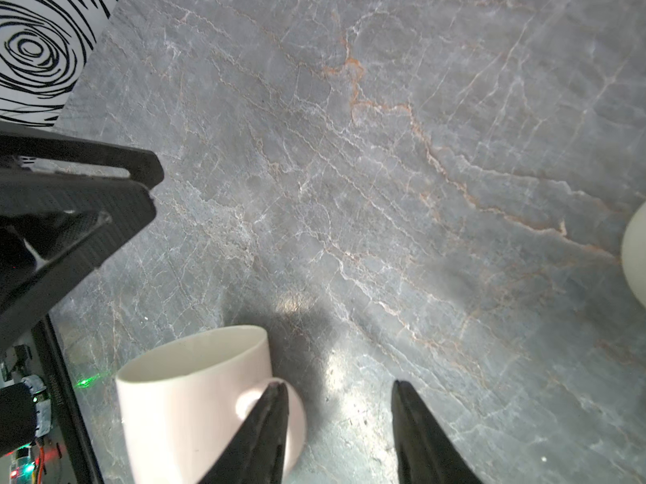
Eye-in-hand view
To be in line with the handle at <297, 417>, the fingertips should slide 2.5 centimeters left.
The gripper-frame vertical offset from the gripper line to the handle at <297, 417> comes out to 8.2 centimeters down.
Relative to the jaws, the side-to-side position of the mug at <192, 387> is 7.1 centimeters left.
To be level with the mug at <192, 387>, the gripper must still advance 2.7 centimeters.
